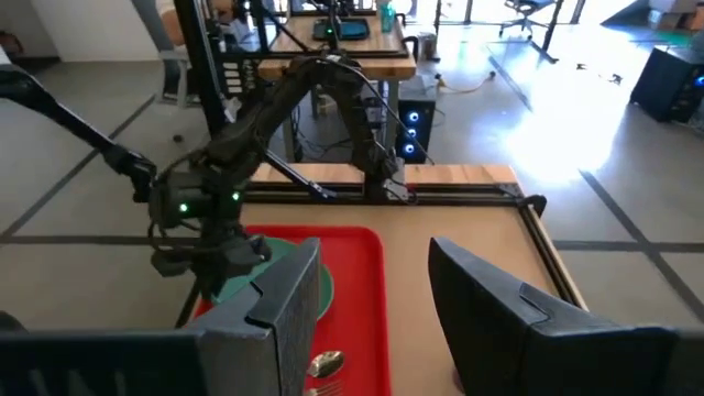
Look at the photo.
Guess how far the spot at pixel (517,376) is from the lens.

62 mm.

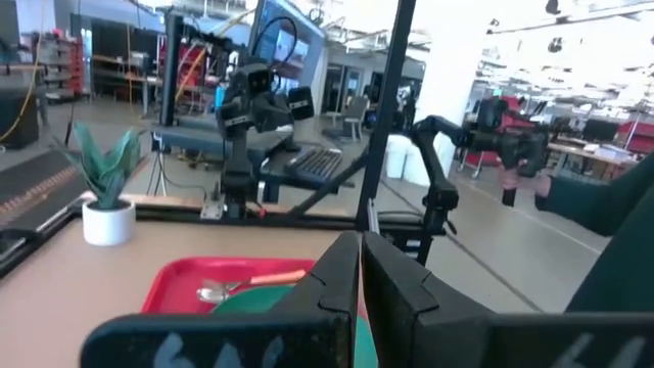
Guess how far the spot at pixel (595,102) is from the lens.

4516 mm.

